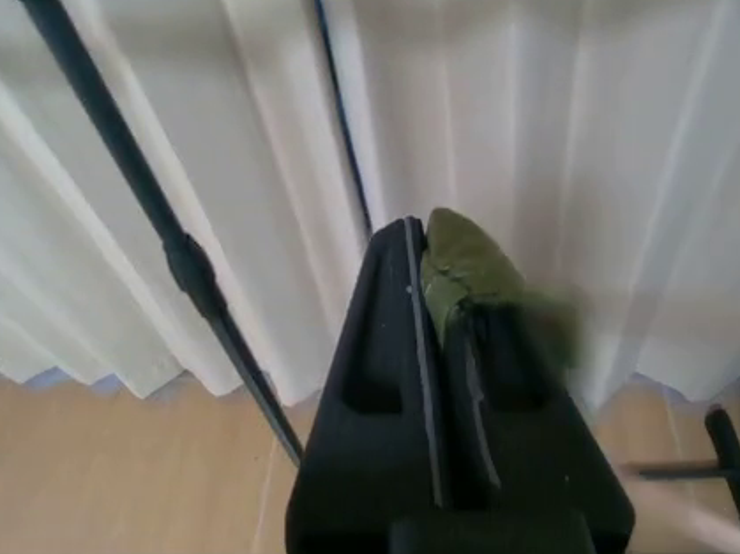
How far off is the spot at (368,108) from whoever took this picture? I'd say 637 mm.
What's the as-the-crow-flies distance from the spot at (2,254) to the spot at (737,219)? Best guess: 1167 mm.
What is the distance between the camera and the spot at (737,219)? I'd say 802 mm.
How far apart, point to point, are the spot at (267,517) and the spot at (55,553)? 461 mm
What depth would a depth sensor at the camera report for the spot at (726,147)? I'd say 723 mm.
